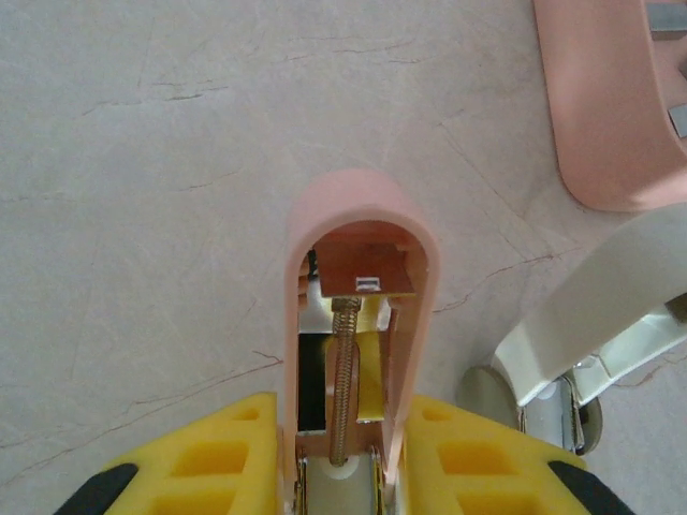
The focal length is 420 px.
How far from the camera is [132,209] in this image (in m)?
0.112

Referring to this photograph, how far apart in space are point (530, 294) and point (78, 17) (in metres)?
0.159

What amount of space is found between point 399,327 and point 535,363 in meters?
0.045

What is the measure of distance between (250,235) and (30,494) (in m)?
0.079

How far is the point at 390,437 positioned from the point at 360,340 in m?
0.019

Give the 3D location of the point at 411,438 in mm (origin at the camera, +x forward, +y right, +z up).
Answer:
(72, 13, -31)

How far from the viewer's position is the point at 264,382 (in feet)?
0.370

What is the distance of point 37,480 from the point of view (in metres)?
0.096

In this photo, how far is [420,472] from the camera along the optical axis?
0.065 m

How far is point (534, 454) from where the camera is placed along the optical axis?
6.5 cm

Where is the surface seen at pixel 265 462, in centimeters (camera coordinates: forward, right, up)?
(6.6, -1.1, -3.2)

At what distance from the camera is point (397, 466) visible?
3.21 inches

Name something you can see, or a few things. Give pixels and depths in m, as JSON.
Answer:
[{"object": "pink stapler", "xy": [360, 215], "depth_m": 0.053}]

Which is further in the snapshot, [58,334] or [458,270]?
[458,270]

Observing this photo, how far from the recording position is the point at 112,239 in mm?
110

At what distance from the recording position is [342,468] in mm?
84

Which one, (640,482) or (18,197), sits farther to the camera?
(640,482)

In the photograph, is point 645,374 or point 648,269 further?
point 645,374
